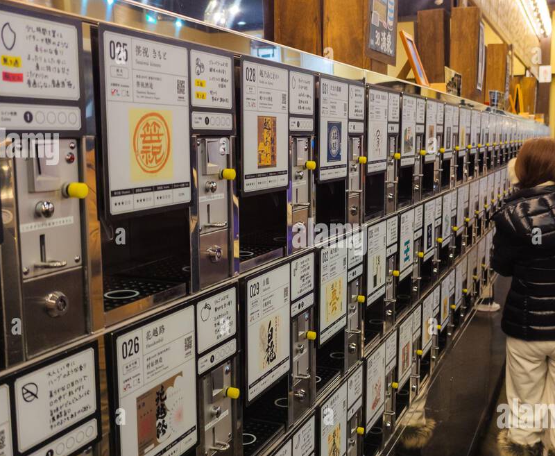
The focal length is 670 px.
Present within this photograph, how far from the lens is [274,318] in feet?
4.31

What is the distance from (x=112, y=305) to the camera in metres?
0.89

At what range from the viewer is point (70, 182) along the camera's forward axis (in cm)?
79

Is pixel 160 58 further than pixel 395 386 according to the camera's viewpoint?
No

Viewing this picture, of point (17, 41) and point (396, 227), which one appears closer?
point (17, 41)

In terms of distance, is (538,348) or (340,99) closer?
(340,99)

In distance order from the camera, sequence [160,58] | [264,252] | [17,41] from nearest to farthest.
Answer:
[17,41] → [160,58] → [264,252]

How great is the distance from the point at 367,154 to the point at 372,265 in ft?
1.06

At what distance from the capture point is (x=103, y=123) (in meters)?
0.83

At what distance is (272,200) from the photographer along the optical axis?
1641 mm

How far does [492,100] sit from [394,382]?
329 cm

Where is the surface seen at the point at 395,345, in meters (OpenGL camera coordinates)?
(0.39, -0.39, -2.17)

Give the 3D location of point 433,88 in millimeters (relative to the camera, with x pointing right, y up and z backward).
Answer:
(664, 589, -2841)

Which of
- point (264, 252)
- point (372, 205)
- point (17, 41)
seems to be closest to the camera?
point (17, 41)

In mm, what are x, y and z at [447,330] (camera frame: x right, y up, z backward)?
(779, -469, -3001)

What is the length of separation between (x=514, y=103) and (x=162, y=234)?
5.94 meters

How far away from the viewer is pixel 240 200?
1.41 metres

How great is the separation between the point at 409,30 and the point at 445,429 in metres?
4.54

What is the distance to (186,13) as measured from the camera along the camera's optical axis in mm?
3156

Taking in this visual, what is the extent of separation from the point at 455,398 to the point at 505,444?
31cm

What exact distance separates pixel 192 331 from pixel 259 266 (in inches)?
10.4

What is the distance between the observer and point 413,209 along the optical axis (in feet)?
7.66

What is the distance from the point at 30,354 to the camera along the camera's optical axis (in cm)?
74
